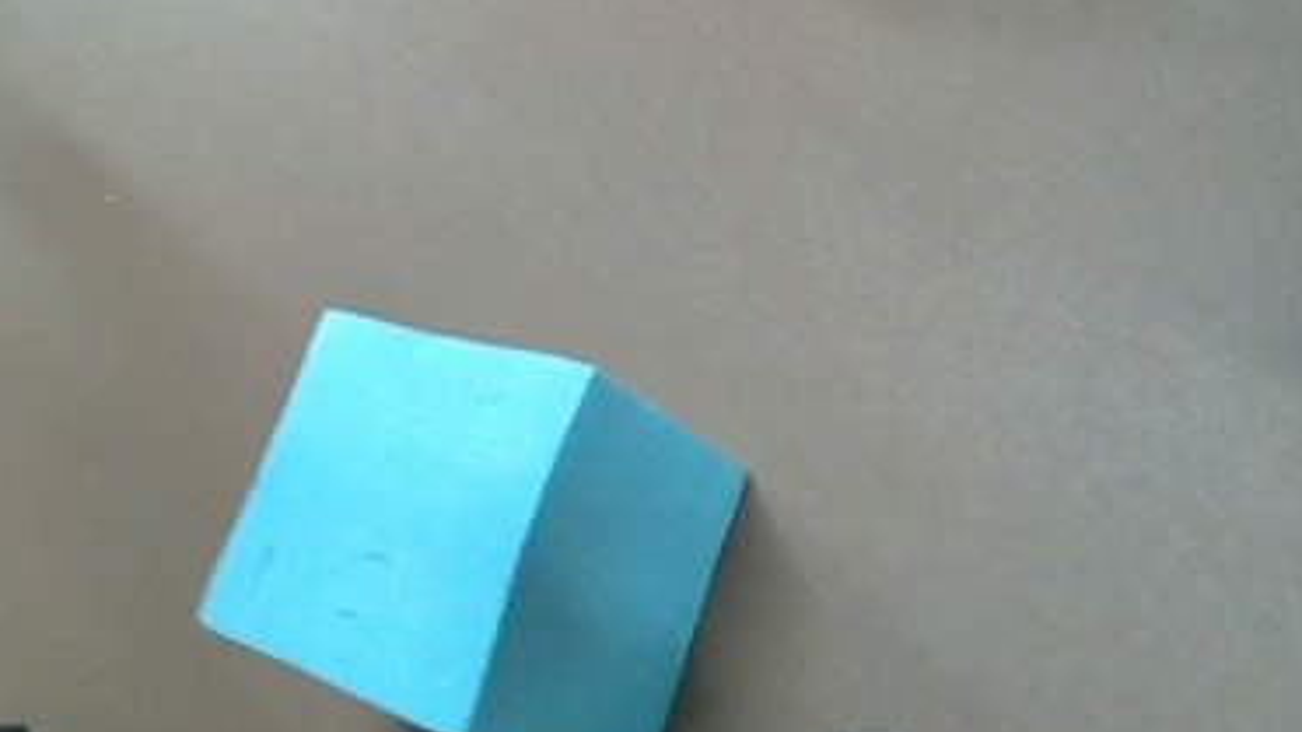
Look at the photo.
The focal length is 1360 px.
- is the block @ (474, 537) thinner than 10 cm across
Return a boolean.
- True
